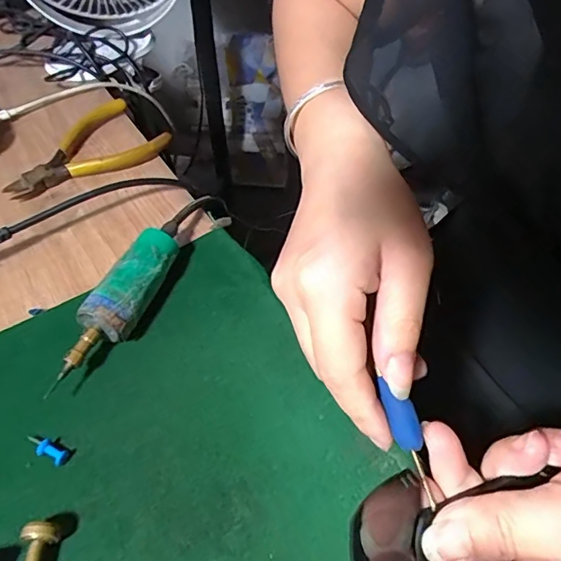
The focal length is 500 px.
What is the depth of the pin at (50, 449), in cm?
23.2
